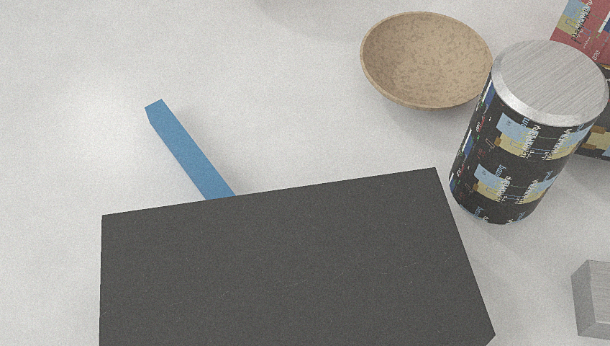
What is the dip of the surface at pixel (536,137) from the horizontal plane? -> About 90°.
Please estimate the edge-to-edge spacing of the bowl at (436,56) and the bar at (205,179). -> About 5.5 inches.
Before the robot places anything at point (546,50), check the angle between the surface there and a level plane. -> About 0°.
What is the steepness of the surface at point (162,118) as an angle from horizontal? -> About 0°.
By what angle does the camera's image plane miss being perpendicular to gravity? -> About 33°.
